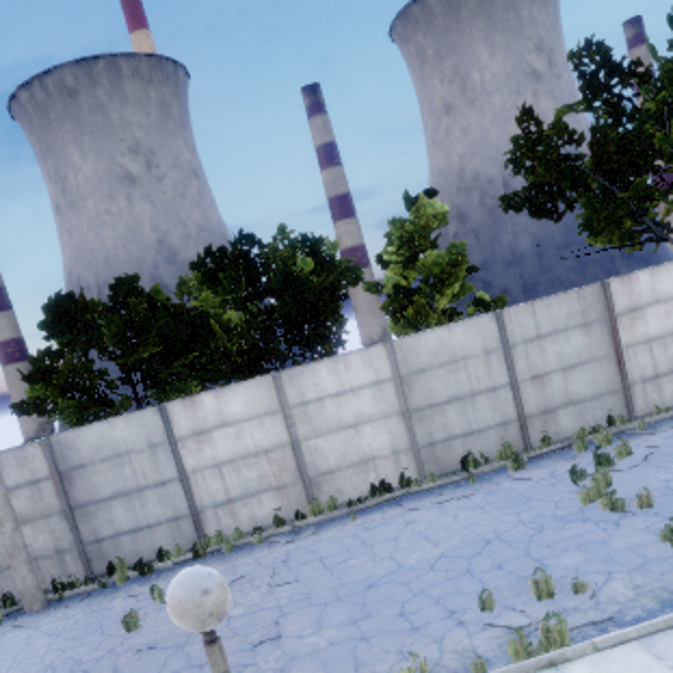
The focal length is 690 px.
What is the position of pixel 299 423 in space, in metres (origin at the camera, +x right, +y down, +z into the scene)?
(-0.94, 2.27, 17.21)

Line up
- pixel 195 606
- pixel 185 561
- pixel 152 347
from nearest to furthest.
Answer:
pixel 195 606 < pixel 185 561 < pixel 152 347

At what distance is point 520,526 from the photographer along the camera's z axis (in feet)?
41.2

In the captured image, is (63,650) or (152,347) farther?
(152,347)

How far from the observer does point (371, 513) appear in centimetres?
1593

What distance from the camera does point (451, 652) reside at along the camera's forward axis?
8.59 metres

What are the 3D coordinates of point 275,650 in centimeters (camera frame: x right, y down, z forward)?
(-92, 478, 994)

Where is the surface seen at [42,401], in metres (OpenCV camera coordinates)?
(-8.97, 2.09, 20.71)

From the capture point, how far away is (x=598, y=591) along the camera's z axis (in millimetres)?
9251

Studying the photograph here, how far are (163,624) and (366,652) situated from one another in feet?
15.5

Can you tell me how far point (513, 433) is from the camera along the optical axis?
17897 mm

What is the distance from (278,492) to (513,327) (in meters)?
7.29

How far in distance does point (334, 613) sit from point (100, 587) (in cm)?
740

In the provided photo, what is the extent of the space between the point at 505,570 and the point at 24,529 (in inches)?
458

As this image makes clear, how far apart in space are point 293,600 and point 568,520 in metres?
5.14

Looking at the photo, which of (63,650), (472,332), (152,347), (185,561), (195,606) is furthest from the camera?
(152,347)

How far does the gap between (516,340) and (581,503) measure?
5.77 meters

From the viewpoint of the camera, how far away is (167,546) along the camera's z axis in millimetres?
16693

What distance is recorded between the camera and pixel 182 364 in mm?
20579

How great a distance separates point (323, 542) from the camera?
579 inches

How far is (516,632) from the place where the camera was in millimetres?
7970

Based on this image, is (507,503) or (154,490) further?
(154,490)

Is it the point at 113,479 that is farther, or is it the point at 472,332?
the point at 472,332
